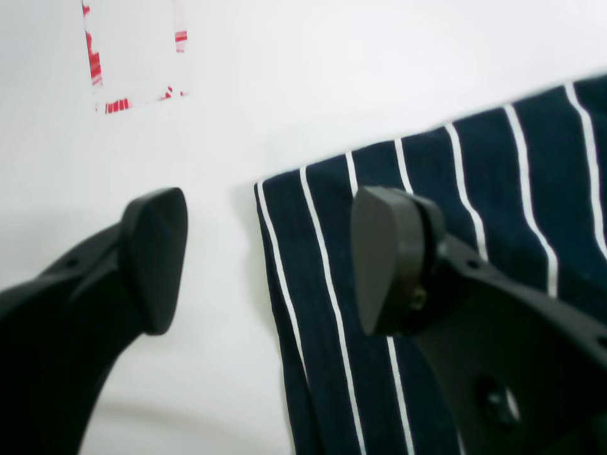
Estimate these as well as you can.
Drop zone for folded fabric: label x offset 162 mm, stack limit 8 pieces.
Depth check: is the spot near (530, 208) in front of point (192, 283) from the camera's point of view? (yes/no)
yes

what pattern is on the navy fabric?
thin white stripes

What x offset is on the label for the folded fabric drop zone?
The label's x offset is 162 mm.

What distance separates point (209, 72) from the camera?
From the lens, point (209, 72) is about 22.1 centimeters away.

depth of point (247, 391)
Point (247, 391) has a depth from the camera of 21.3 centimeters.

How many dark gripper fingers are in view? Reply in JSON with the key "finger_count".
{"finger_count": 2}

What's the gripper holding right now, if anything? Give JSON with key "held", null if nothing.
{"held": null}

